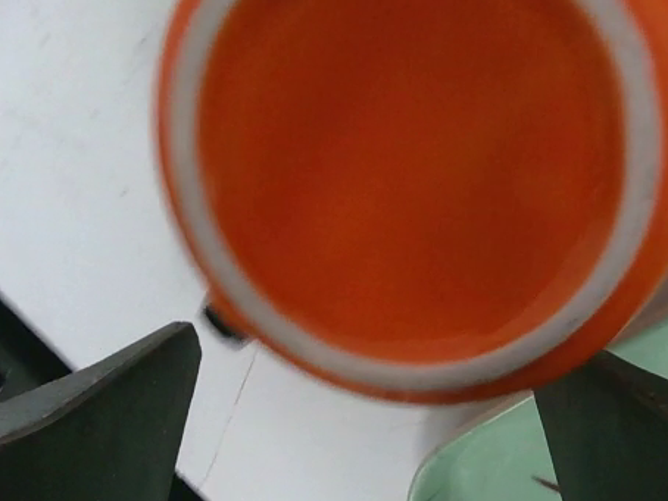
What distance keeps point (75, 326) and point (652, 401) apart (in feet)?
0.688

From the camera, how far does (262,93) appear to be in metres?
0.089

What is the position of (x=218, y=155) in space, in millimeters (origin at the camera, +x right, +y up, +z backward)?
(-18, 15, -92)

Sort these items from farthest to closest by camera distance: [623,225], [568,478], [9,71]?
[9,71], [568,478], [623,225]

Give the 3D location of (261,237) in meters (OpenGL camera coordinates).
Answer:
(-0.012, 0.002, -0.095)

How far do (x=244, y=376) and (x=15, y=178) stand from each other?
0.113 metres

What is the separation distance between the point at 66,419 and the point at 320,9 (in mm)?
71

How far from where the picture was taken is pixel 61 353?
23.9cm

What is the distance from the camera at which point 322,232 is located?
0.093m

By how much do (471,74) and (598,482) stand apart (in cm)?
7.9

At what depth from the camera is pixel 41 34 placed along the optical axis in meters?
0.197

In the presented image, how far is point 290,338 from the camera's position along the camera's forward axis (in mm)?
94

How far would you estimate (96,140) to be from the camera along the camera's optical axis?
0.202 meters

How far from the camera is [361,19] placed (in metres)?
0.082

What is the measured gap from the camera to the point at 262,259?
0.095 metres

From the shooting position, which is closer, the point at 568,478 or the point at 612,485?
the point at 612,485

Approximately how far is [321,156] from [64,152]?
0.498 feet

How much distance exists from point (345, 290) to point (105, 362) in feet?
0.178

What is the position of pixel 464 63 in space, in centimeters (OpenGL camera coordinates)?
(1.8, 2.6, -7.9)

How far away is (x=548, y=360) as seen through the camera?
0.271ft

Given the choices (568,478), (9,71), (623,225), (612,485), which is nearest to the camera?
(623,225)

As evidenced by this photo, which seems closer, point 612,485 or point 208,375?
point 612,485
